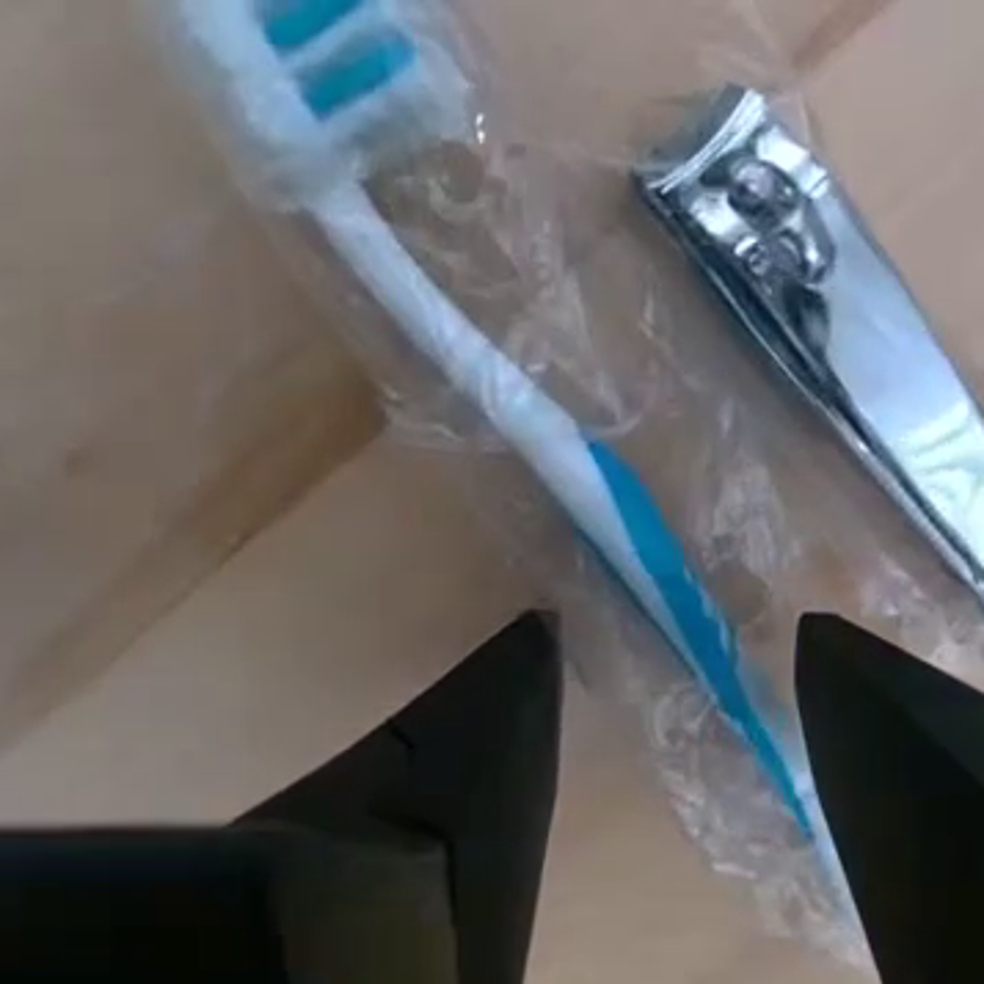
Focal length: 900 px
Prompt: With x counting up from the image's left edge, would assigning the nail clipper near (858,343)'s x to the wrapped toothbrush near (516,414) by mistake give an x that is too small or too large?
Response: Too large

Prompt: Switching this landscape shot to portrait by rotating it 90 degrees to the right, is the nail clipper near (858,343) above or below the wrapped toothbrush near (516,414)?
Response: Below

